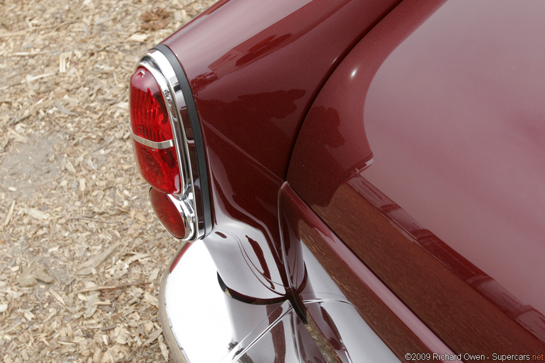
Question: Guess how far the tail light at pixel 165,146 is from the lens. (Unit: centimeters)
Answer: About 84.9 cm from the camera.

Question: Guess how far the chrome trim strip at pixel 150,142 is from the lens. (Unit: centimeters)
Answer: About 85.7 cm from the camera.

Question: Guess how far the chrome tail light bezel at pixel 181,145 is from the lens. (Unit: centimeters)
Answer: About 84.1 cm from the camera.

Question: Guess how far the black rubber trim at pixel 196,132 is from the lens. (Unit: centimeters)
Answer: About 83.3 cm from the camera.

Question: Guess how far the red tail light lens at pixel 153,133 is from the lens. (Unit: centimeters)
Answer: About 85.1 cm from the camera.

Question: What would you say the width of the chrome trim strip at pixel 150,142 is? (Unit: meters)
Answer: Best guess: 0.009 m.

